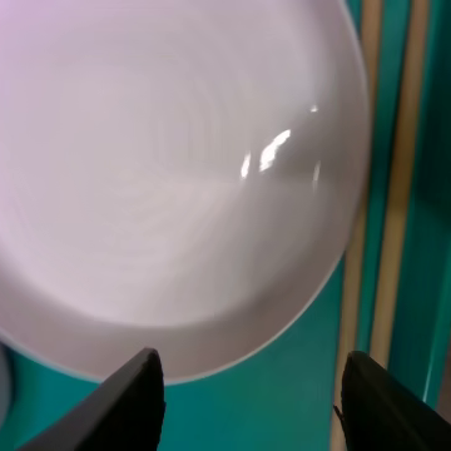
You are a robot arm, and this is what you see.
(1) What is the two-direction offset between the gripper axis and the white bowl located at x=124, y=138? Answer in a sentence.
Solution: The sideways and vertical offset from the gripper's axis to the white bowl located at x=124, y=138 is 4.8 centimetres left and 3.7 centimetres up.
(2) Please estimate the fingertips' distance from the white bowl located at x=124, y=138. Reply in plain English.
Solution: Straight-line range from the fingertips to the white bowl located at x=124, y=138: 10.1 centimetres.
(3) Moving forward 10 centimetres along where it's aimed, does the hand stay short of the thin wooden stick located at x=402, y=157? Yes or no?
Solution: No.
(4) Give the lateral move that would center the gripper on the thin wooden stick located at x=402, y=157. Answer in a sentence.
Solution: Relative to the jaws, the side-to-side position of the thin wooden stick located at x=402, y=157 is 5.1 centimetres right.
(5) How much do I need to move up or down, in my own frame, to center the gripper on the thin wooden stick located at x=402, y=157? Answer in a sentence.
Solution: In the wrist camera image, the vertical offset of the thin wooden stick located at x=402, y=157 from the gripper's pointing line is 3.5 centimetres up.
